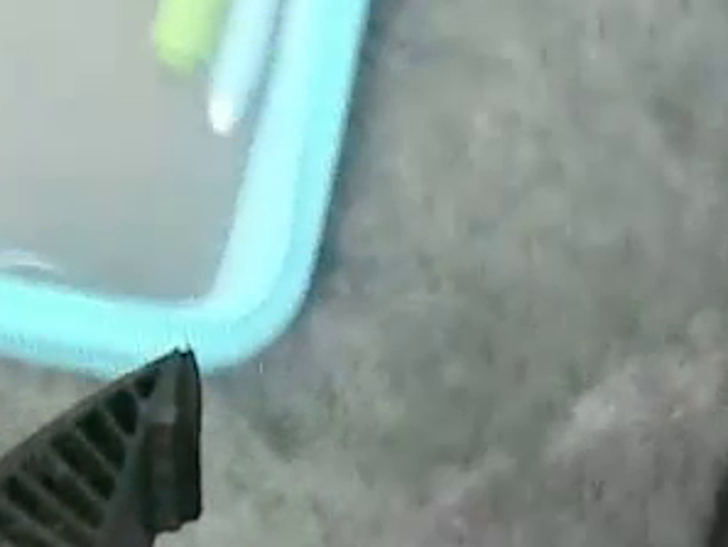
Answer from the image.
Query: How far away from the viewer does the surface at column 28, row 501 sit?
Result: 10 cm or so.
Query: What's the camera's distance to the surface at column 682, row 393?
Result: Maybe 24 cm.
Query: Guess how far the surface at column 427, row 221 is from the lens.
Result: Close to 23 cm.
Query: How far does the camera sit from the surface at column 550, row 405?
Result: Close to 23 cm.
Query: Looking at this photo, what's the depth of the surface at column 702, row 481?
Result: The camera is 24 cm from the surface at column 702, row 481.
Query: Please determine how far apart the surface at column 28, row 501 and the surface at column 682, row 393 are.
Result: Estimated: 17 cm.
Query: Could you estimate how far the surface at column 381, row 23 is from the camera?
Result: The depth is 23 cm.
